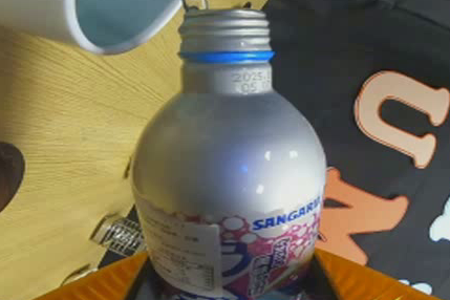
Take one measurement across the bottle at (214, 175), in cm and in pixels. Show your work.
Actual span ≈ 6.2 cm
Edge pixels: (133, 163), (323, 191)
Span in pixels = √((323 − 133)² + (191 − 163)²) = 192 px
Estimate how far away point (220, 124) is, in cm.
9.7
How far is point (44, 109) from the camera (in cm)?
28.0
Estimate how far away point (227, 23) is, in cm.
9.4
